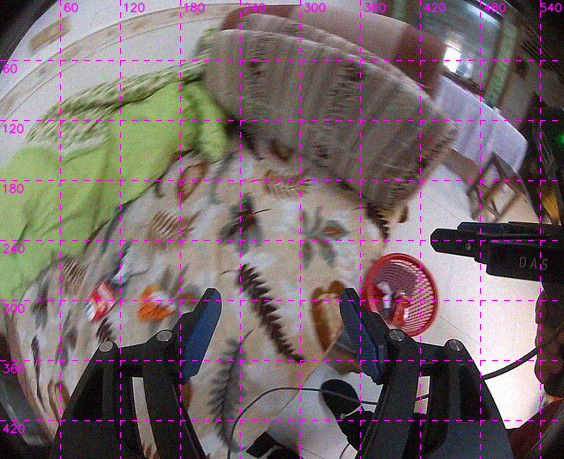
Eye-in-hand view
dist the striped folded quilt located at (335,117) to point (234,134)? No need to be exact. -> approx. 0.43 m
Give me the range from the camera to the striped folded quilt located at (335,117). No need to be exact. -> approx. 0.47 m
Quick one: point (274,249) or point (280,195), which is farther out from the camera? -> point (280,195)
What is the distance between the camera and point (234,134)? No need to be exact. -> approx. 0.76 m
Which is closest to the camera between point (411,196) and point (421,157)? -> point (421,157)
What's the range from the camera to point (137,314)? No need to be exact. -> approx. 0.37 m
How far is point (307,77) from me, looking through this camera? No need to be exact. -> approx. 0.44 m
